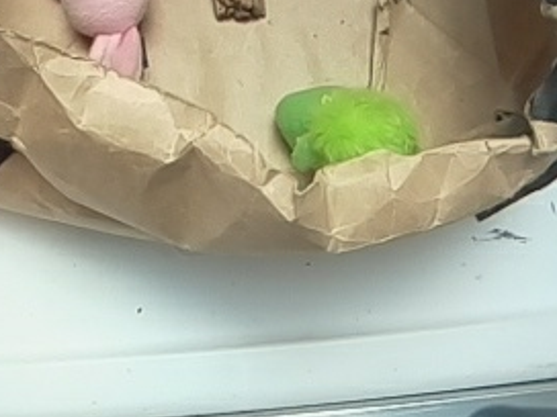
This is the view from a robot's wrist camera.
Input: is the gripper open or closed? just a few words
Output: can't tell from this view
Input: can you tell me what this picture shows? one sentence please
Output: a crumpled brown paper bag lying on a white surface, with a fuzzy green object, a pink object and a small brown piece inside it.
Input: Tell me the distance from the camera to the white tabletop at [222, 311]. Round it.
Output: Maybe 11in.
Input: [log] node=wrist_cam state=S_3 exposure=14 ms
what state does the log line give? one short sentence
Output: the state is S_3.
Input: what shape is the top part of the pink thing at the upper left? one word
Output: round
